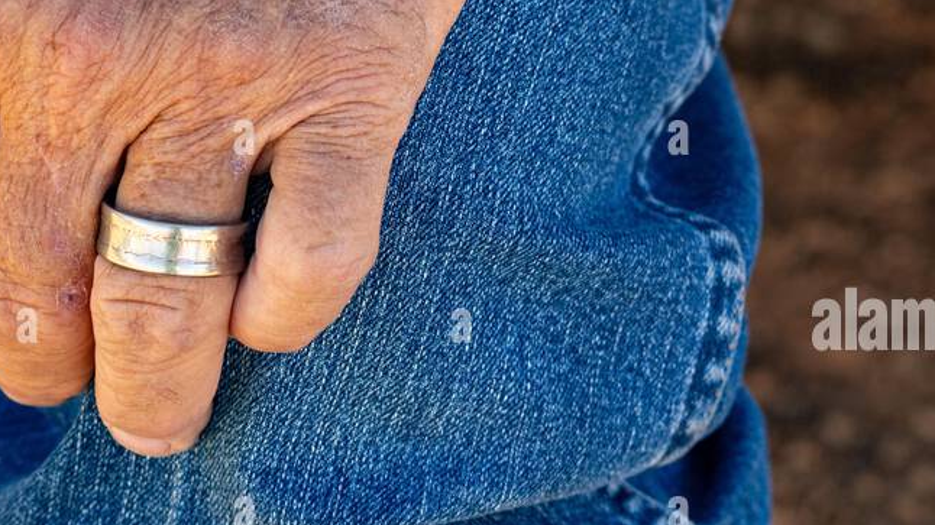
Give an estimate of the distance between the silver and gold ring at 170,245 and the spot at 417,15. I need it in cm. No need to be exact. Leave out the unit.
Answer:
5
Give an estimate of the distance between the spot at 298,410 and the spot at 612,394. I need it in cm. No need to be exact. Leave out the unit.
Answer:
5
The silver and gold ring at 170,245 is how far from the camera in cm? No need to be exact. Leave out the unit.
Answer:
41
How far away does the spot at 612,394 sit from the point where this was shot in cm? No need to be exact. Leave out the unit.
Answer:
46
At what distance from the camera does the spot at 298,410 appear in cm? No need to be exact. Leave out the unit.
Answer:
45
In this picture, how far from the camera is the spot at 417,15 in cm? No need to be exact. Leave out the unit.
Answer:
42
